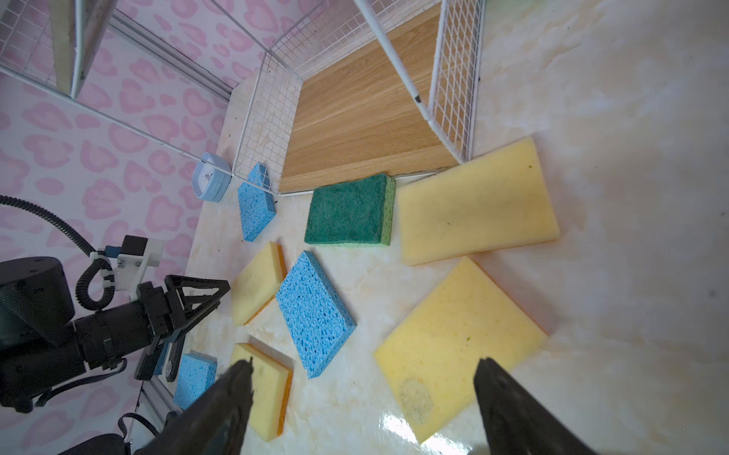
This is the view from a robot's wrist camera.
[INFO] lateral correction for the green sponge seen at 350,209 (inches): left: 0.6
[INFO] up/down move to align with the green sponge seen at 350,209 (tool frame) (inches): down: 0.9
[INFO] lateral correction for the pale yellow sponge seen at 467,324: right
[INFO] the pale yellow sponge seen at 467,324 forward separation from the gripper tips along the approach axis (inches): 2.9
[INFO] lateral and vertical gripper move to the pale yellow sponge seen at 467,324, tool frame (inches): right: 3.0, down: 2.1
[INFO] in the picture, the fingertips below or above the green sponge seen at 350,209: below
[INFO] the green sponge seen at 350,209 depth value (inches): 11.3
